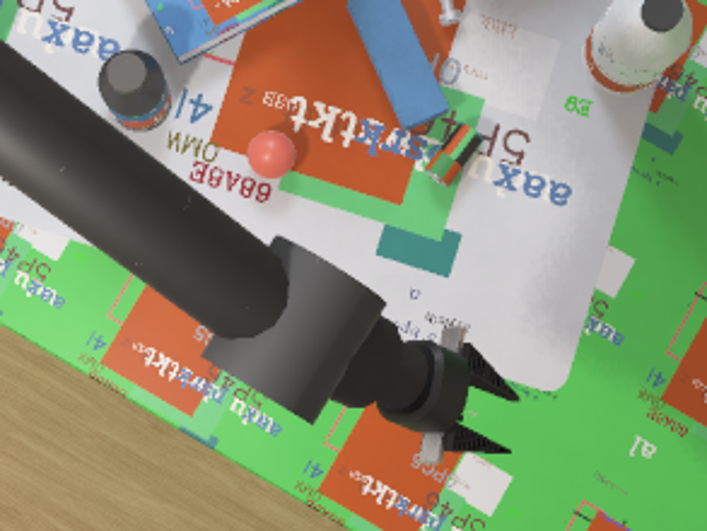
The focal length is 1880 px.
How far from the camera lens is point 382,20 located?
155.2cm

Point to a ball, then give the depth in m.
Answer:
(271, 155), 1.526 m

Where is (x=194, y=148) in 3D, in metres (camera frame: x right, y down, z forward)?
(-0.133, -0.098, 1.564)

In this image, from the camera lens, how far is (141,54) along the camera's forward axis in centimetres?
146.9

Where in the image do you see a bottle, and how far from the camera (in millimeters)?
(136,90), 1440 millimeters

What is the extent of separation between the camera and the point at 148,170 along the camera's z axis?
3.671 feet

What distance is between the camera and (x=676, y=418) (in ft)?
5.11

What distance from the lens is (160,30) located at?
5.156 ft

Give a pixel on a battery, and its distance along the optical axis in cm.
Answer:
[454, 155], 154.4 cm

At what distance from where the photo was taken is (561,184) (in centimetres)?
157.1

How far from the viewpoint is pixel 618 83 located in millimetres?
1530

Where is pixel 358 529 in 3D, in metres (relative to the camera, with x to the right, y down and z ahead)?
(0.004, 0.216, 1.542)

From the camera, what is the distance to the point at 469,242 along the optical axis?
156.4 cm
